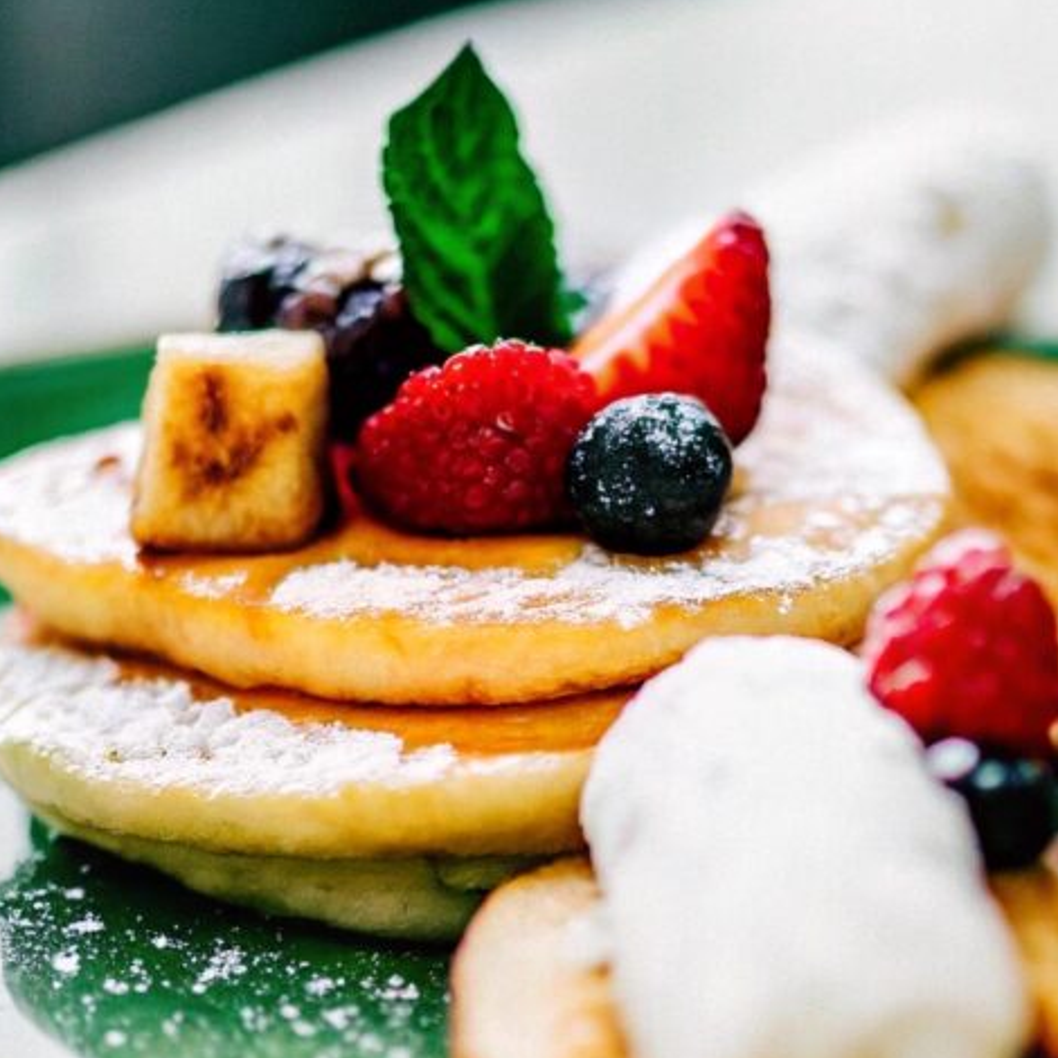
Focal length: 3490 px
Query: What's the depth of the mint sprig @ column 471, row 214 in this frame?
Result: I'd estimate 344 mm.
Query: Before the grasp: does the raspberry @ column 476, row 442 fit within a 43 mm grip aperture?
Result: Yep
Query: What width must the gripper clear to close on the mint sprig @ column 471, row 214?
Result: Maybe 15 mm.
